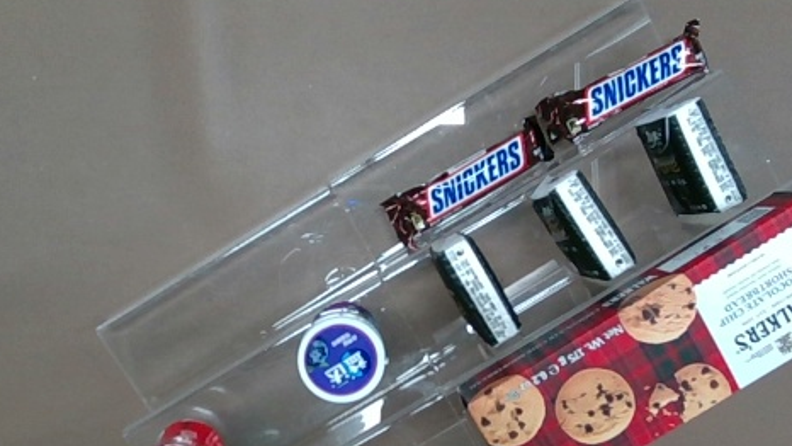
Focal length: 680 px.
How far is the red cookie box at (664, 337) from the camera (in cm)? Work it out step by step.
Physical size ≈ 8.9 cm
Edges: (632, 283), (707, 407)
Apparent size = √((707 − 632)² + (407 − 283)²) = 145 px
Distance = focal length × physical size / apparent size = 680 × 8.9 / 145 = 41.7 cm
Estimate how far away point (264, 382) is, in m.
0.586
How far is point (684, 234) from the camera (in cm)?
55.3
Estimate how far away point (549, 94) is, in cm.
54.5
